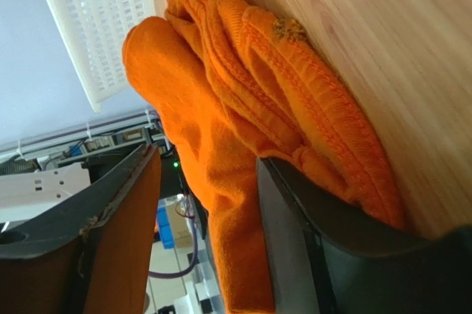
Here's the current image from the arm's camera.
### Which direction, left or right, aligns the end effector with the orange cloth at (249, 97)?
To center on the orange cloth at (249, 97), the arm must translate right.

